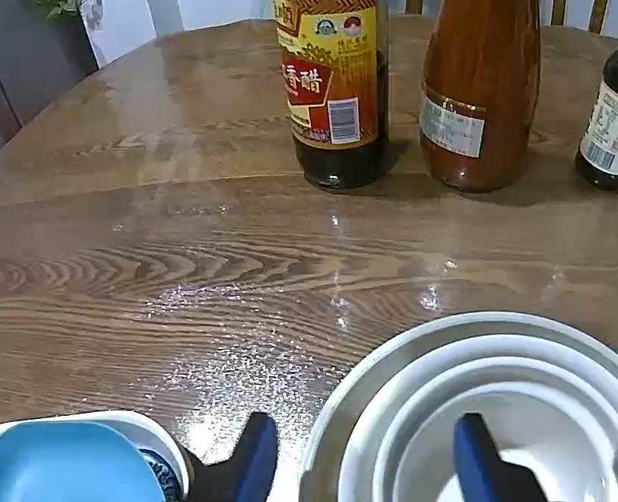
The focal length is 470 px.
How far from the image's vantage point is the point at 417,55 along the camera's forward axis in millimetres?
451

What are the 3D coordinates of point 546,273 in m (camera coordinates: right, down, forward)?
(0.140, 0.011, 0.251)

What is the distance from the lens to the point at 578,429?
0.459 feet

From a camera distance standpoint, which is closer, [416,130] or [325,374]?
[325,374]

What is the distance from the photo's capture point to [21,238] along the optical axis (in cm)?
33.7

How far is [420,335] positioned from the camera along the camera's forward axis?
169 mm

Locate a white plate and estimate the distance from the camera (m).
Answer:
[328, 426], 0.151 m

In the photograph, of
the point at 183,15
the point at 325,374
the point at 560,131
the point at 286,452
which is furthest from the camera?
the point at 183,15

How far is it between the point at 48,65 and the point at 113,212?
1126 mm

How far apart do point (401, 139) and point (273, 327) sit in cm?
18.4

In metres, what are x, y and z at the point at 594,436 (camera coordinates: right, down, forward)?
(0.101, 0.065, 0.134)

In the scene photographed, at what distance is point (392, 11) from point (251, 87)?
874mm

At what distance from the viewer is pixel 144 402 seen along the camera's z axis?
0.749 ft

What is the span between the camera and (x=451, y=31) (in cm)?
23.2

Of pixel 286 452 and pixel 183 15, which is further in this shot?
pixel 183 15

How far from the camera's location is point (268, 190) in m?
0.33

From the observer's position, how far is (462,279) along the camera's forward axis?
0.26m

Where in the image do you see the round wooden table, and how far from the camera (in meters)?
(217, 265), 0.285 meters

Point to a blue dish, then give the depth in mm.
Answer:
(50, 494), 185 mm

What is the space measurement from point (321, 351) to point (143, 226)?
0.543ft
